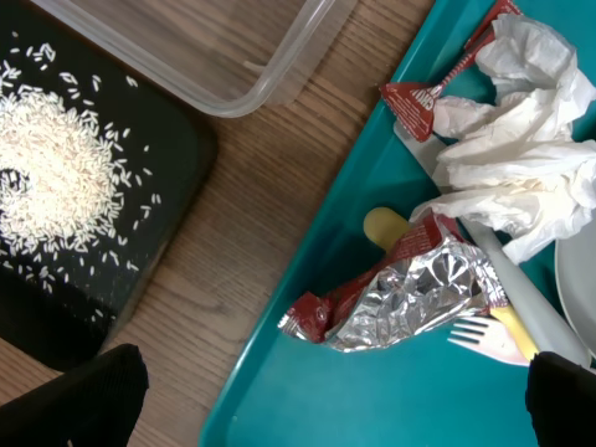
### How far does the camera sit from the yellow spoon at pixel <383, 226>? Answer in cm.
~24.0 cm.

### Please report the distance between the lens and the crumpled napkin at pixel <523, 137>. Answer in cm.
~17.8 cm.

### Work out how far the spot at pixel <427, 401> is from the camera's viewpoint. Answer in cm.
~26.1 cm.

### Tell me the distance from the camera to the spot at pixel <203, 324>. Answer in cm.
~28.8 cm.

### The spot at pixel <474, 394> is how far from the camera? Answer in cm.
~25.3 cm.

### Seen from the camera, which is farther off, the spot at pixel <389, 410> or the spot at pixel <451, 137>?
The spot at pixel <389, 410>.

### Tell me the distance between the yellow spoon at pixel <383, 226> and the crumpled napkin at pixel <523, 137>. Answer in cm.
~9.2 cm.

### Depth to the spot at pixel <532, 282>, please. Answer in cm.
~23.0 cm.

